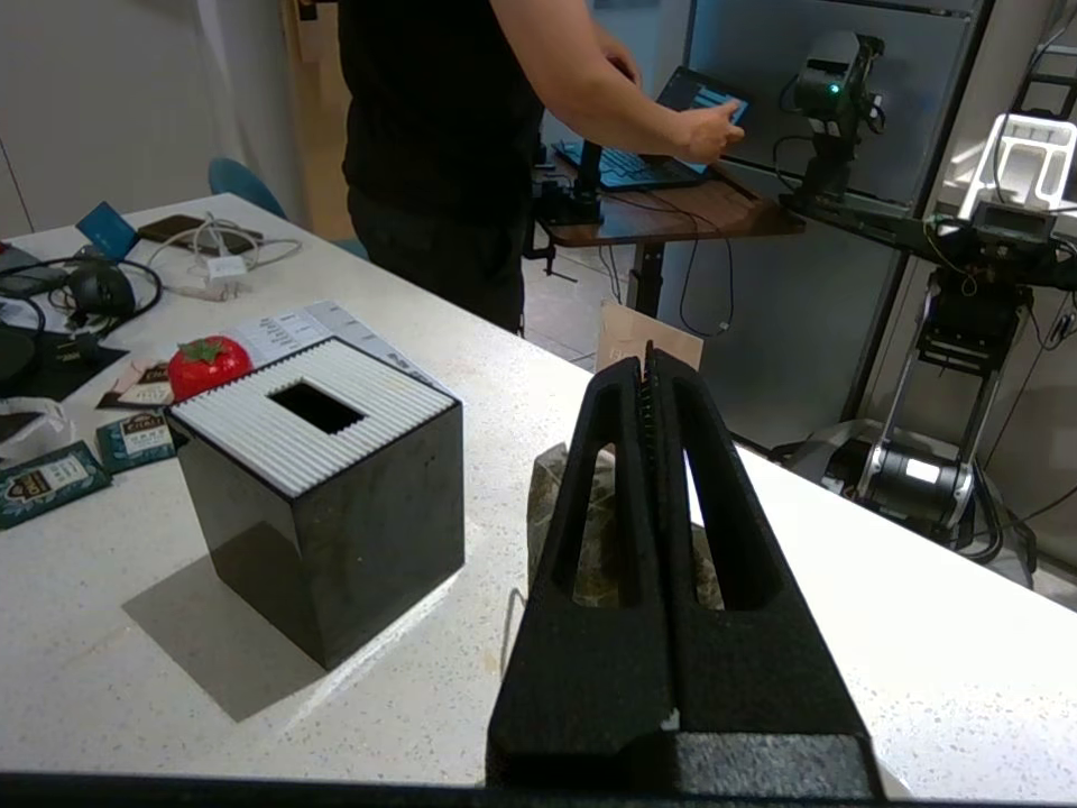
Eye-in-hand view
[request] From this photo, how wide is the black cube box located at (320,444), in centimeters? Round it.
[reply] Approximately 20 centimeters.
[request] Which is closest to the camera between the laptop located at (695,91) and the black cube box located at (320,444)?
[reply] The black cube box.
